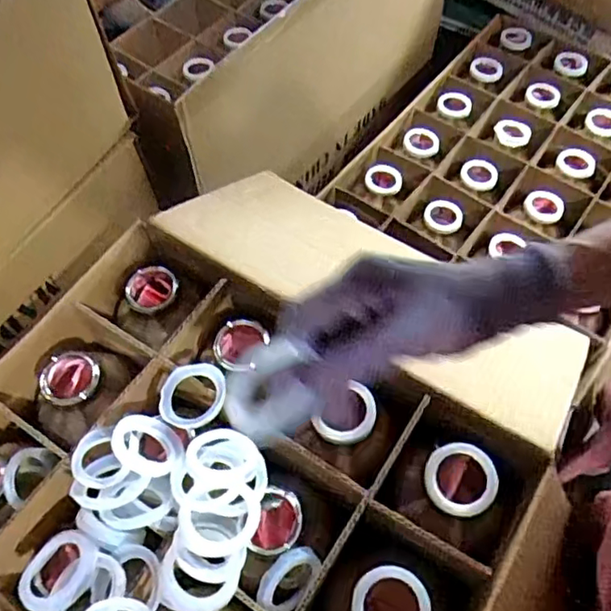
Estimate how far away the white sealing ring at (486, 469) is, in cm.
48.6
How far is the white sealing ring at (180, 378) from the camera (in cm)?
52.2
